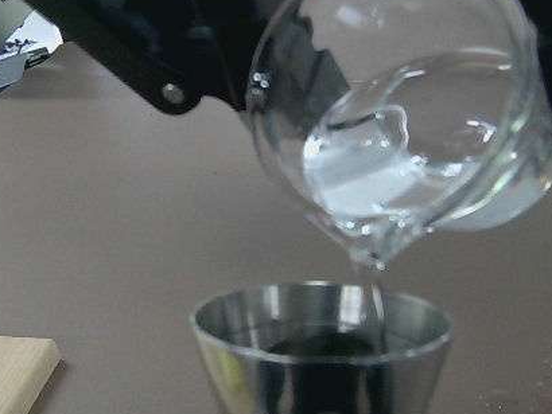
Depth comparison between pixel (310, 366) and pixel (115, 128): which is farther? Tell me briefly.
Of the pair pixel (310, 366) and pixel (115, 128), the one farther out is pixel (115, 128).
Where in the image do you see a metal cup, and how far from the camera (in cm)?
(322, 393), 10.0 cm
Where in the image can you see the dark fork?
I don't see any dark fork in this image.
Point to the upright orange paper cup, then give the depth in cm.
I can't find the upright orange paper cup in this picture.
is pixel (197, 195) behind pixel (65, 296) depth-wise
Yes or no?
Yes
